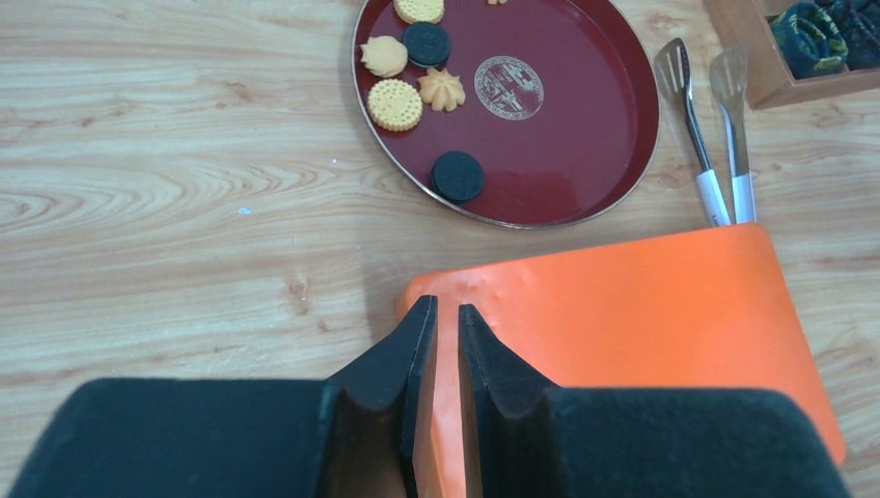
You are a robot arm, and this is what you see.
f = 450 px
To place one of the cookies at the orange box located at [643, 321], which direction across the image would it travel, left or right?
Right.

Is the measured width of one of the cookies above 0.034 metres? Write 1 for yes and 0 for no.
1

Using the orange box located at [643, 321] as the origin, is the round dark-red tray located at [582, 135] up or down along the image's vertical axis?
Up.

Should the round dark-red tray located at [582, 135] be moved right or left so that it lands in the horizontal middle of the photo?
Left.

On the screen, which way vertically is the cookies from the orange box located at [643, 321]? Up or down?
Up.

